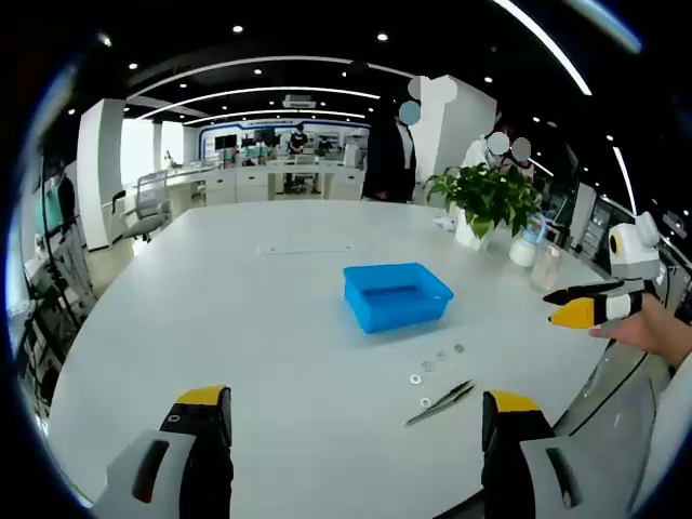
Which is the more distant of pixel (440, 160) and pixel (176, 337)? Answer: pixel (440, 160)
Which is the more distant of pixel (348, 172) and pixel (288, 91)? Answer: pixel (288, 91)
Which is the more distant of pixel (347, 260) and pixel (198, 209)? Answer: pixel (198, 209)
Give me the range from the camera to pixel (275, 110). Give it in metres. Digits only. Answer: 3.94
